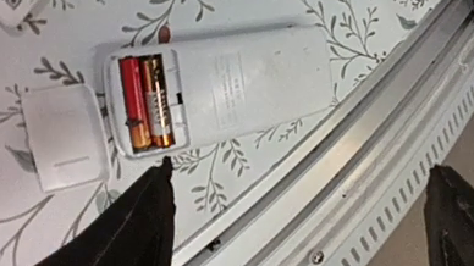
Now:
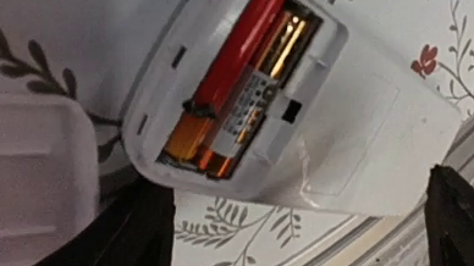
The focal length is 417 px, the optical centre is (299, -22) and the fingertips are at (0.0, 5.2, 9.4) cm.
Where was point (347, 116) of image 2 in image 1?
[209, 82]
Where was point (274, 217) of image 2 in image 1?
[221, 151]
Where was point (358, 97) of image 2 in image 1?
[208, 70]
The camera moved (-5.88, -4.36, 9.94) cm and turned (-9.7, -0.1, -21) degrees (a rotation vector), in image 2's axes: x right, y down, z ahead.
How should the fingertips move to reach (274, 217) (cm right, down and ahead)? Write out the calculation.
Same point in image 1: (221, 151)
Lens distortion: too large to triangulate
Depth by eye ≈ 12.5 cm
Right of the camera ≈ -0.9 cm
Down from the camera ≈ 8.1 cm
From the fingertips = (right, down, depth) - fingertips = (-0.9, 8.1, 12.5) - (0.0, 5.2, 9.4) = (-0.9, 2.9, 3.1) cm
Would the fingertips close on that exact spot? no
